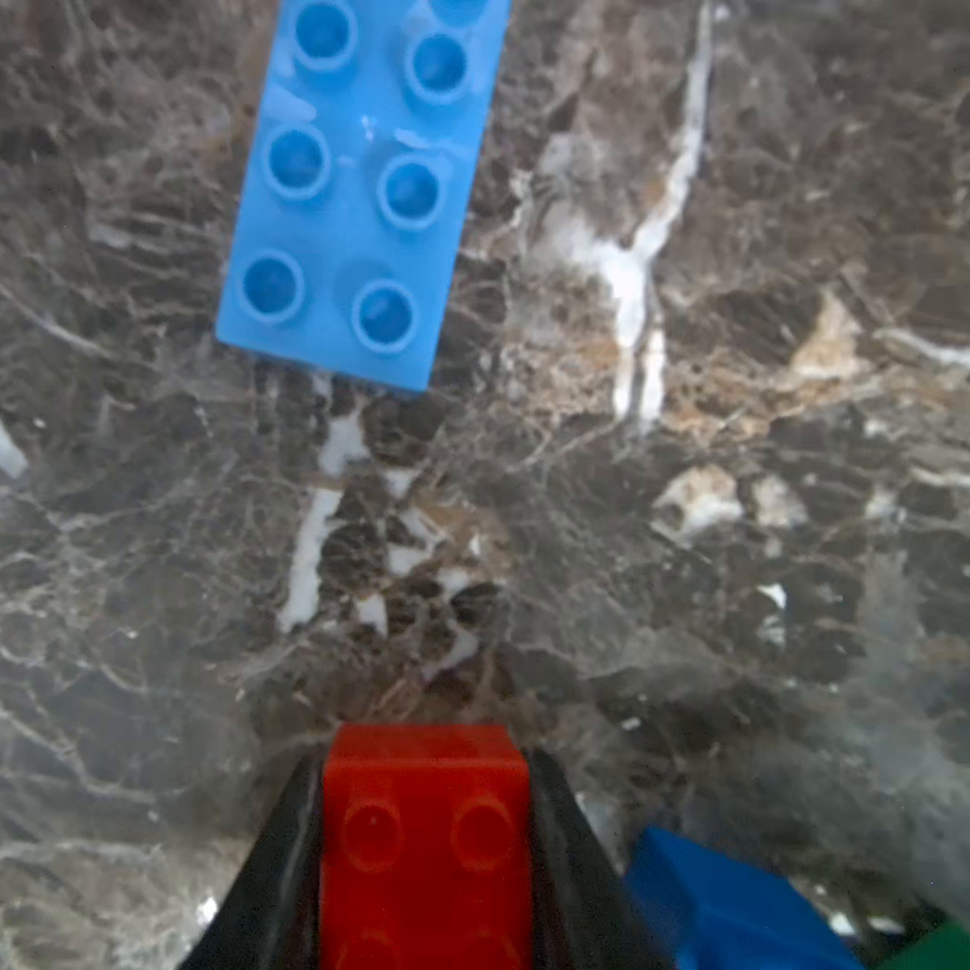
[request] Moving your eyes upward from the bottom of the picture, which do you hit first: the blue plastic brick at pixel (380, 78) or the red studded plastic brick at pixel (428, 894)?
[reply] the red studded plastic brick
[request] After a quarter turn clockwise of the image, which of the red studded plastic brick at pixel (428, 894) or the blue plastic brick at pixel (380, 78) lies closer to the right edge?
[reply] the blue plastic brick
